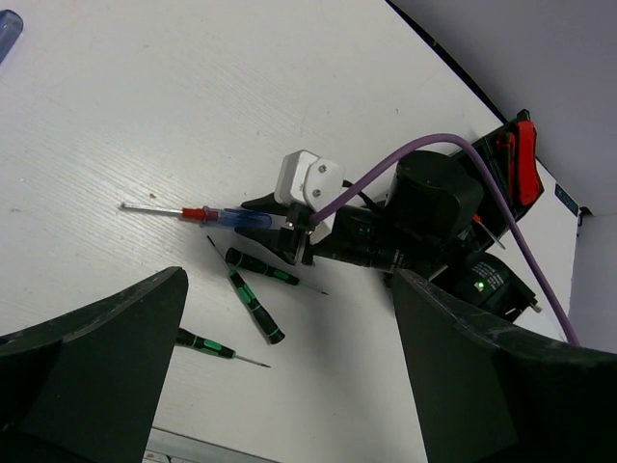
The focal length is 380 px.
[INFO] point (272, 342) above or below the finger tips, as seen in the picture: below
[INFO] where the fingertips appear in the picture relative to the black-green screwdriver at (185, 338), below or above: above
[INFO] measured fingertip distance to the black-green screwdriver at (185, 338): 0.278 m
